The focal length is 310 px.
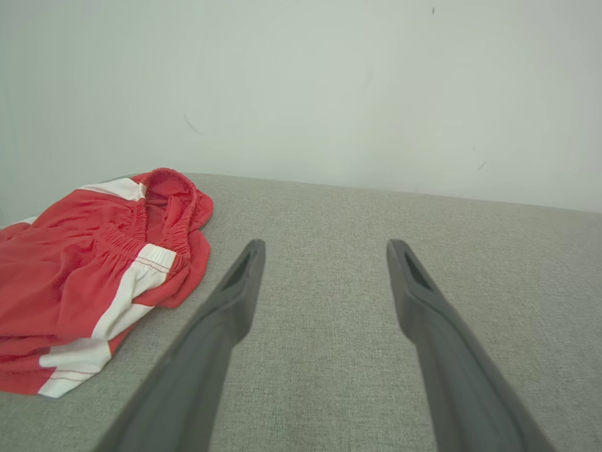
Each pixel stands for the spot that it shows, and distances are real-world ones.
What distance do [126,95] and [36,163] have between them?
0.263 m

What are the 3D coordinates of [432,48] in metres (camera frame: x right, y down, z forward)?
(0.210, -0.286, 0.464)

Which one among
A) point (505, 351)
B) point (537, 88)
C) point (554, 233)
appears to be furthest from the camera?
point (537, 88)

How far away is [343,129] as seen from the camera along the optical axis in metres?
0.550

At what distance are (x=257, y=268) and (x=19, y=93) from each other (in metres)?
0.709

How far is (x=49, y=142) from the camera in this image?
596 millimetres

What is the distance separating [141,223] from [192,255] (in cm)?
7.7

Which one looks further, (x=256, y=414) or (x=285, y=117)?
(x=285, y=117)

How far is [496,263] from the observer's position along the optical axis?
30.7cm

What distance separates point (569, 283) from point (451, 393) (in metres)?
0.337

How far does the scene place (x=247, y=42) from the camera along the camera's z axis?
48.0 centimetres

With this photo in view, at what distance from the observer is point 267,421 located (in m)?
0.189

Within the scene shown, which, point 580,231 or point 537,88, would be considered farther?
point 537,88

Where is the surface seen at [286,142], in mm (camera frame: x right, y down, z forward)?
(-27, -155, 570)

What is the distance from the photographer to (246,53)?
0.489 metres

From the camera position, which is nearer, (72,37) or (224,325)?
(224,325)

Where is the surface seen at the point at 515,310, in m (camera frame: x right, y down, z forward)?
(0.190, 0.075, 0.257)

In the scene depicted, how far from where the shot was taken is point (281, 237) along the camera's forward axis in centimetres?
32.1

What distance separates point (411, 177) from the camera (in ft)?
1.955

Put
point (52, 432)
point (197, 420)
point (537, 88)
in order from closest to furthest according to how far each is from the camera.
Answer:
point (197, 420) < point (52, 432) < point (537, 88)

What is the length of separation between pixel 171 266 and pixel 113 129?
0.464 m

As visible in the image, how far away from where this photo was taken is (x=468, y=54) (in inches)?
18.33

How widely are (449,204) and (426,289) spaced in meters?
0.385
